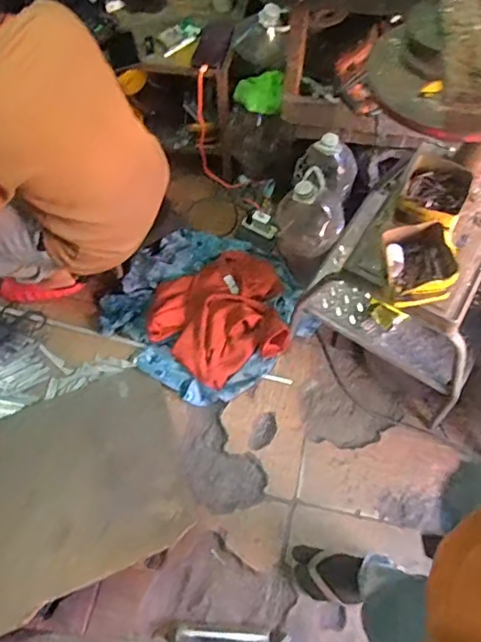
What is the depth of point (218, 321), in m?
1.37
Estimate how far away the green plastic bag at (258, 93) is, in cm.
135.8
